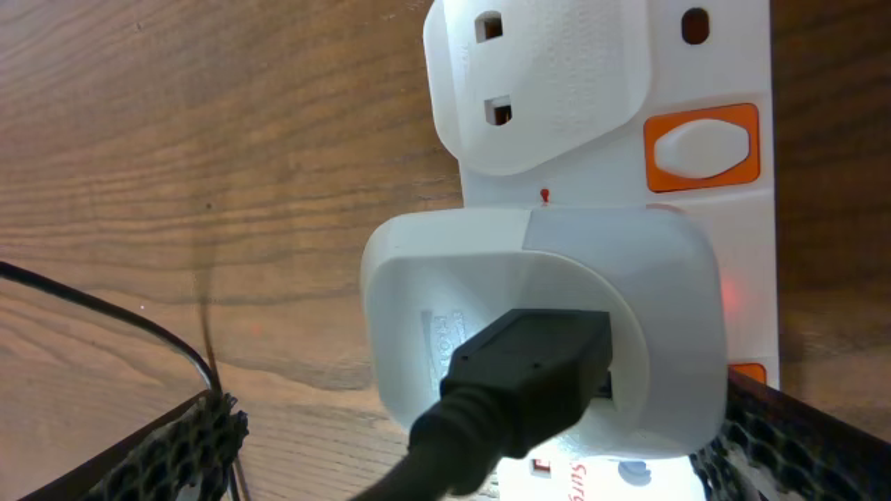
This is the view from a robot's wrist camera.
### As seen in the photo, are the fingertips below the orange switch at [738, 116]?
Yes.

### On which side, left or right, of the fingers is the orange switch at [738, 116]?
Right.

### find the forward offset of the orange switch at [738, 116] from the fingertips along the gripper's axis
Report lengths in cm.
1.7 centimetres.

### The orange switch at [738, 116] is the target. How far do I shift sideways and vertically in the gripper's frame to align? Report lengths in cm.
5.7 centimetres to the right / 5.8 centimetres up.

